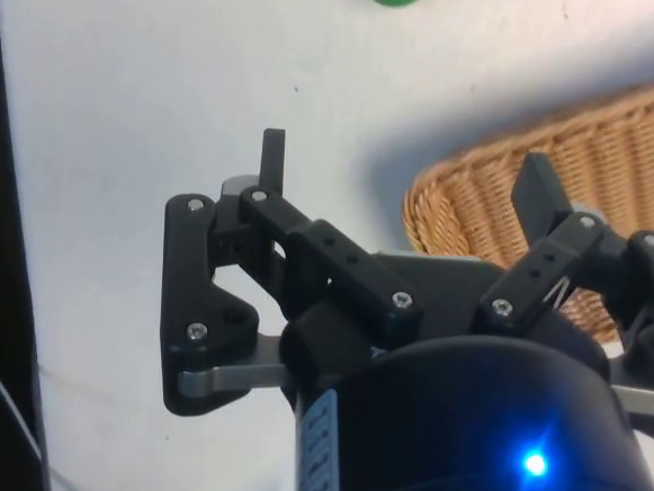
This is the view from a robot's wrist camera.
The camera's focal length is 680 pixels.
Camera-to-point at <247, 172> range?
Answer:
490 mm
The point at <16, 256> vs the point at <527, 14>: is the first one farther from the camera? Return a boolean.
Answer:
true
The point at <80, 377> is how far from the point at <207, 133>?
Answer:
299 mm
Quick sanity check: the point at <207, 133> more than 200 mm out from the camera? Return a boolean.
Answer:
true
